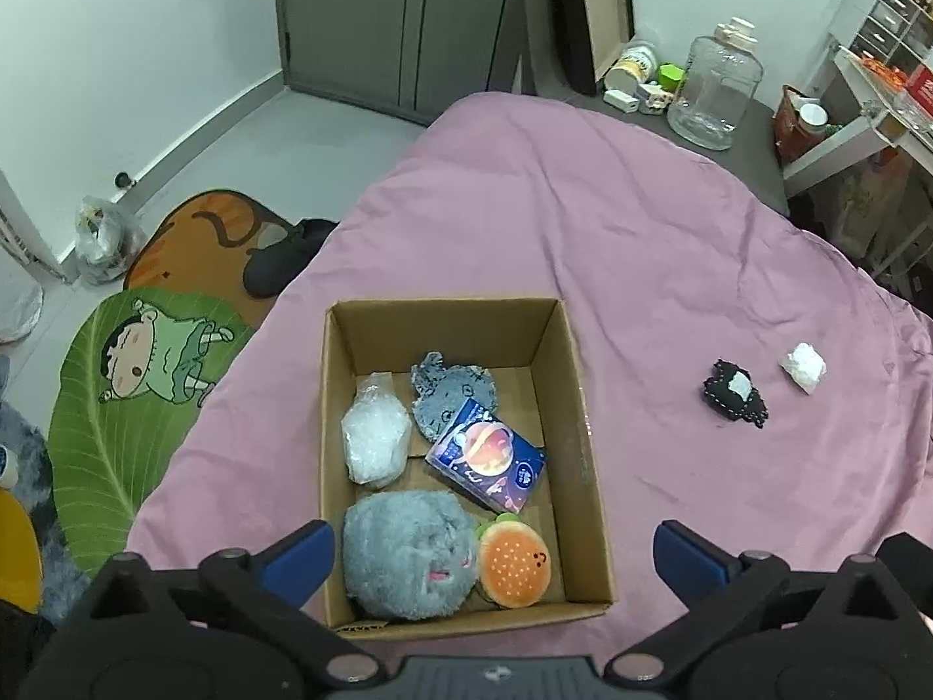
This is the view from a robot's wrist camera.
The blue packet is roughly 7 cm across.
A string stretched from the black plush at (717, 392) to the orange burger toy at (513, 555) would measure 24 cm.
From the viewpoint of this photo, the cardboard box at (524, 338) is 35 cm away.
